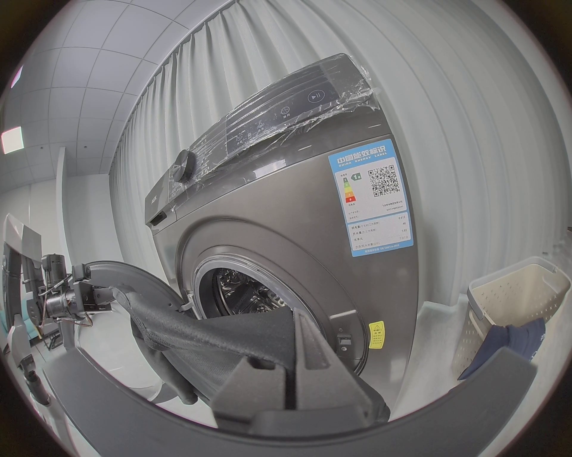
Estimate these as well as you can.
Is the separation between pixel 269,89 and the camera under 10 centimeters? Nope
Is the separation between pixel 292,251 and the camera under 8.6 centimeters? Nope
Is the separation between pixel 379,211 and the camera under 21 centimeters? Yep
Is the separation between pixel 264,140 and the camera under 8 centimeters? Nope
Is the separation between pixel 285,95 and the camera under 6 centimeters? Nope
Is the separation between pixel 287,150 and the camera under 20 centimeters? Yep
